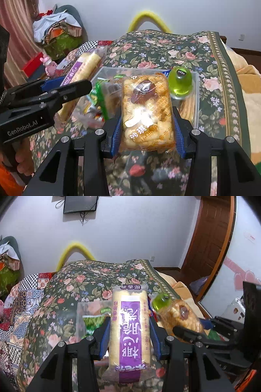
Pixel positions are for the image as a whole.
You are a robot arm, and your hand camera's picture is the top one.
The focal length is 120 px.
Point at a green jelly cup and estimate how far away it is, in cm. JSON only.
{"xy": [180, 81], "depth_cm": 19.4}
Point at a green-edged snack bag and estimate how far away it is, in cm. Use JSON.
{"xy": [103, 97], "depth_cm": 19.6}
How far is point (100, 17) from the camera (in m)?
1.305
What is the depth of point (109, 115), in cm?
19.0
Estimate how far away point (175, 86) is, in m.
0.206
